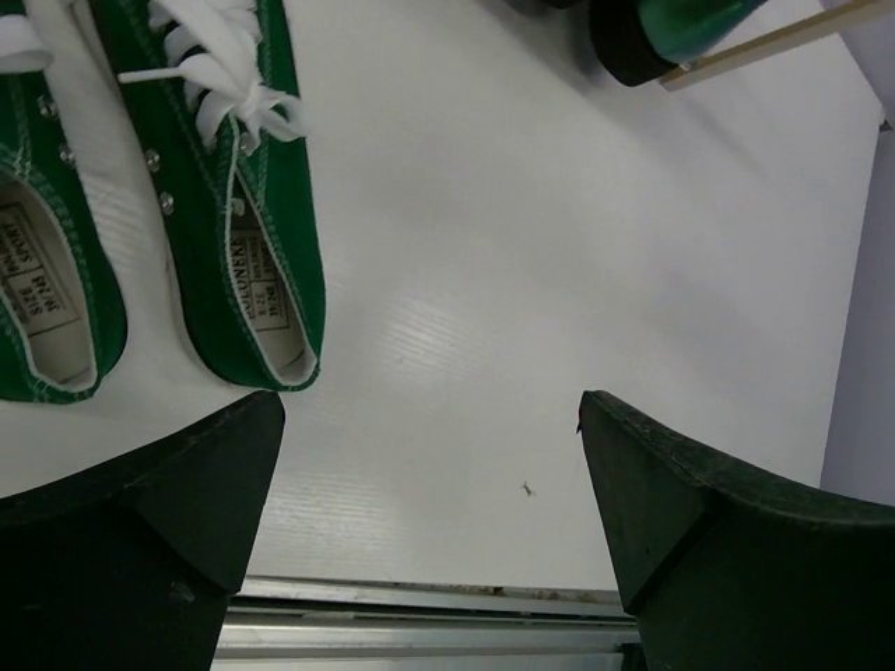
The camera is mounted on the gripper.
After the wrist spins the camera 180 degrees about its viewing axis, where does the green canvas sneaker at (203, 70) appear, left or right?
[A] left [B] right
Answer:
B
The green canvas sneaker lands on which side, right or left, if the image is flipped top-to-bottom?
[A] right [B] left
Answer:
B
